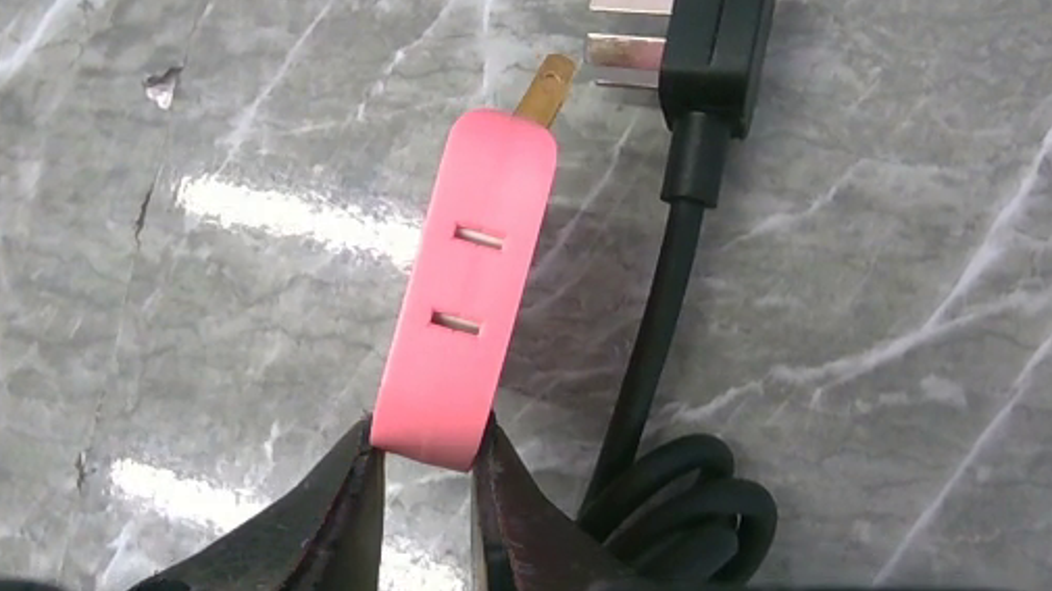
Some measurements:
Query: In image terms, which way, right or left, should the gripper shift to go from the black plug near (x=715, y=21) over to the flat pink plug near (x=471, y=263)?
Result: left
Query: The arm sets a ruler down so it separates the black plug near (x=715, y=21) from the flat pink plug near (x=471, y=263). Which side of the ruler is the flat pink plug near (x=471, y=263) on in the image, left or right?
Result: left
Query: Treating the image as a 2D array with row 0 at the bottom, is the black plug near (x=715, y=21) in a lower-numbered row than the flat pink plug near (x=471, y=263)?
Result: no
